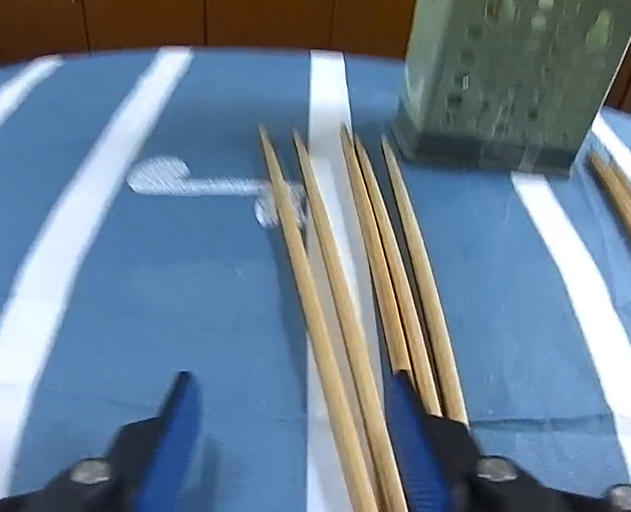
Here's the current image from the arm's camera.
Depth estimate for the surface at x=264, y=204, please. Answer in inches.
Approximately 9.1 in.
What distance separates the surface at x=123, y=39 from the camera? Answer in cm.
Approximately 123.0 cm.
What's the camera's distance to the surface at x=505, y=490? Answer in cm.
Approximately 6.9 cm.
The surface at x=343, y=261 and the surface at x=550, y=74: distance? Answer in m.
Approximately 0.166 m.
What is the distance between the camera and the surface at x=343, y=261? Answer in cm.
Approximately 21.0 cm.
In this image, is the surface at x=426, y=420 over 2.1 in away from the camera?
Yep.
